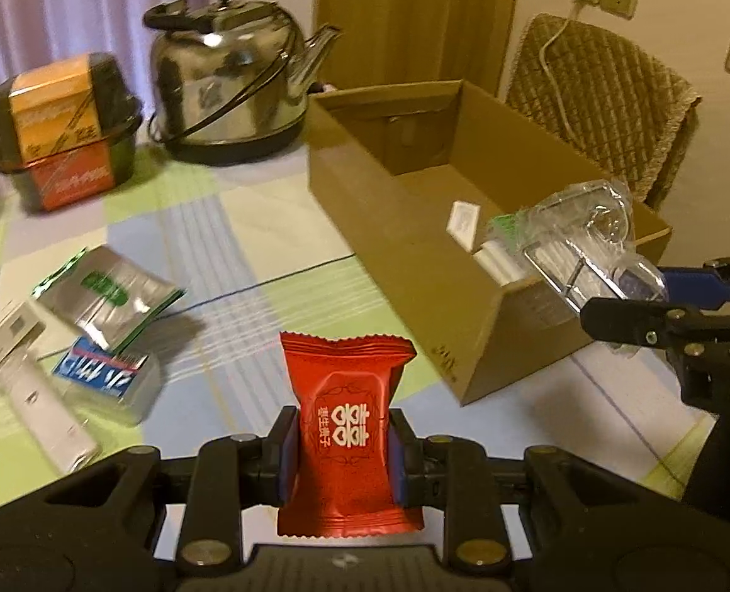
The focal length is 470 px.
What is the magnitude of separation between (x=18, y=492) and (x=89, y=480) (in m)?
0.308

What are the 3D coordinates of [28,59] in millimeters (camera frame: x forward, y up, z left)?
(1072, 774, 1069)

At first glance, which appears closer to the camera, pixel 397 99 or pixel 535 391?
pixel 535 391

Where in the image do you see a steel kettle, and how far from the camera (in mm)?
(233,85), 536 mm

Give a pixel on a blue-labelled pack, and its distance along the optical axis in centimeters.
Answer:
(107,375), 32.1 centimeters

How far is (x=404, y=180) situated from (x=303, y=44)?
0.227m

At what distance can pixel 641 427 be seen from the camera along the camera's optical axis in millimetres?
357

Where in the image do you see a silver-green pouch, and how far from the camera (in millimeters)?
(107, 289), 345 millimeters

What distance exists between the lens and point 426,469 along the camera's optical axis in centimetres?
10.0

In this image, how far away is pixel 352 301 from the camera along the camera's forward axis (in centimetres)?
44.5

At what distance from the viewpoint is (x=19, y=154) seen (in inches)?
16.72

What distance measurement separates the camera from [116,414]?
32.3 centimetres

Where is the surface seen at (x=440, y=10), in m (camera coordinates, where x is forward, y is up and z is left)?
(0.840, 0.597, -0.163)

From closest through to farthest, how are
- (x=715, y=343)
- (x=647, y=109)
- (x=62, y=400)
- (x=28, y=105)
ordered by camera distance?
(x=715, y=343), (x=62, y=400), (x=28, y=105), (x=647, y=109)

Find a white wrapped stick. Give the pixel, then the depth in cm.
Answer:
[38,406], 31.1 cm

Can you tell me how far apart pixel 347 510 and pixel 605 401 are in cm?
33.2

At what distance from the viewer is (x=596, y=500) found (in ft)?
0.256

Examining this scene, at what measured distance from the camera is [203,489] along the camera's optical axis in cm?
7.7

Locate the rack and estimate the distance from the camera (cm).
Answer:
(580, 243), 20.7 cm

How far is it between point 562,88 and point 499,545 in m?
0.989

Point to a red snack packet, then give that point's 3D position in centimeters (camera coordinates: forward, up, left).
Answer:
(347, 406), at (14.2, -3.4, 0.5)

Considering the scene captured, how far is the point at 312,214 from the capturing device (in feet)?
1.761

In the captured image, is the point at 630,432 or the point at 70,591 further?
the point at 630,432
